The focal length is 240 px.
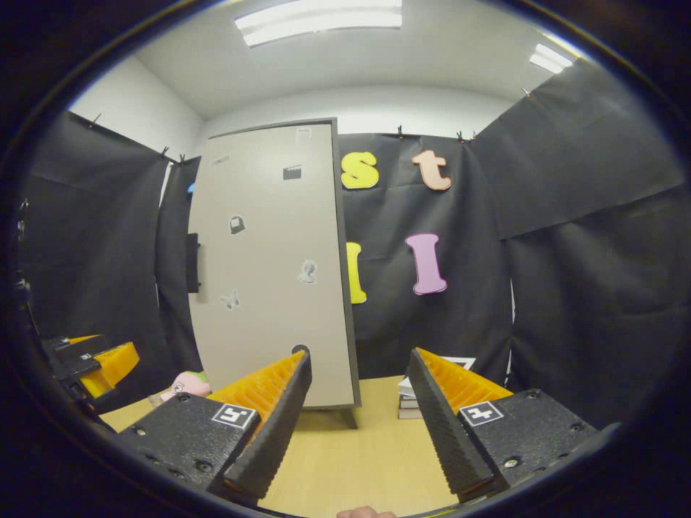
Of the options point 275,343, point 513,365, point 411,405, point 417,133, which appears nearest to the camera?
point 275,343

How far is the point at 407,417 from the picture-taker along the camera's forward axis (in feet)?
1.66

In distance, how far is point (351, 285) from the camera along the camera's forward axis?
3.176 feet

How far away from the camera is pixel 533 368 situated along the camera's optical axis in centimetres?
66.8

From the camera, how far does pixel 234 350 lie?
0.38 m

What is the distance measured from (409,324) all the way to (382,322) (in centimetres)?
12.0

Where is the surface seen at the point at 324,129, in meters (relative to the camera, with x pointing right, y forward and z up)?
(-0.053, 0.462, 0.346)

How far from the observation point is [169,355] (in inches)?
32.98

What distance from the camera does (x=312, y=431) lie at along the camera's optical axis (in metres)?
0.48

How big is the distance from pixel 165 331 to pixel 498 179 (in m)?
1.89

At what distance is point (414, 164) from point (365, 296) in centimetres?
79.5

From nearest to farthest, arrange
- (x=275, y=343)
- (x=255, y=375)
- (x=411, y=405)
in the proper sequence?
1. (x=255, y=375)
2. (x=275, y=343)
3. (x=411, y=405)

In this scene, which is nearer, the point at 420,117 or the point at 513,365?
the point at 513,365

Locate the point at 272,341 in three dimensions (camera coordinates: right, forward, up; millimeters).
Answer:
(-136, 384, -170)

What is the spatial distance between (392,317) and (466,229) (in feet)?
1.91

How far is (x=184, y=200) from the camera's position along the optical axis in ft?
3.10

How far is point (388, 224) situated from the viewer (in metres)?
1.01

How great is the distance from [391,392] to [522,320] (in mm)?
698

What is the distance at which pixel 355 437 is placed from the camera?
0.44m

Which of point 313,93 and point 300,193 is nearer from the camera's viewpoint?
point 300,193

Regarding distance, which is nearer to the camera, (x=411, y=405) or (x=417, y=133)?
(x=411, y=405)

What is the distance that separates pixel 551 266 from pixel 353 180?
0.99 metres

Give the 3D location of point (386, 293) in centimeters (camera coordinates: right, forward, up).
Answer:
(17.4, 95.1, -16.4)
